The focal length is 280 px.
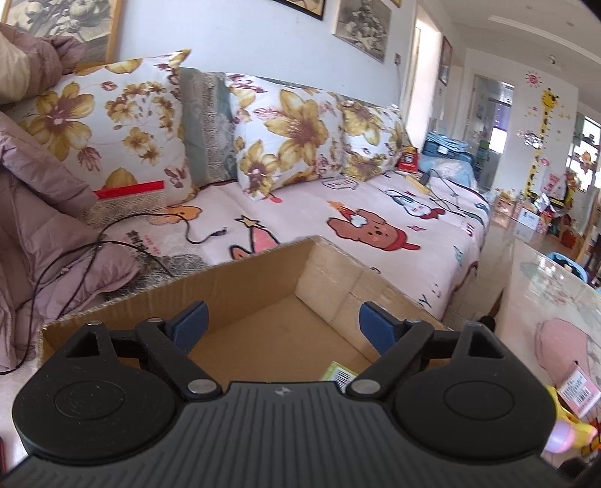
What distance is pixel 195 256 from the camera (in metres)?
0.47

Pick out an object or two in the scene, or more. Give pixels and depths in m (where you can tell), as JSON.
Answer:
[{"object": "open cardboard box", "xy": [240, 285], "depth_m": 0.253}, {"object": "small green packet", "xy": [340, 374]}]

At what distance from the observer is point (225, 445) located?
41mm

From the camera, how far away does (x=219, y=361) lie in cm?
24.1

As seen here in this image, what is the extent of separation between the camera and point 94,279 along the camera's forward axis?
31.1cm

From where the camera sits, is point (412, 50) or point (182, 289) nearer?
point (182, 289)

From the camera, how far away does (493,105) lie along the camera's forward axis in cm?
317.7

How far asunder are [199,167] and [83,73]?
435 millimetres

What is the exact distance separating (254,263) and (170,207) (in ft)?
1.42

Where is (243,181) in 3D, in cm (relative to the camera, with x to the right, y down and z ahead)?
(-11.7, -15.7, 76.4)

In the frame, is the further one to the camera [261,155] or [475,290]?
[475,290]

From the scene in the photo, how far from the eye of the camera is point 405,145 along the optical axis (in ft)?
5.17

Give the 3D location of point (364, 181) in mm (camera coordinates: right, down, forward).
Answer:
(335, -240, 1144)

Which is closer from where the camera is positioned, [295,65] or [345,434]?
[345,434]

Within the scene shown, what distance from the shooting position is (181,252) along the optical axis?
0.47 meters

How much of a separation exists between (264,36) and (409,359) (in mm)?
1134

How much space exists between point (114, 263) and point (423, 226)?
88.0 cm

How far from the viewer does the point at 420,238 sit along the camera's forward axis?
2.487 feet
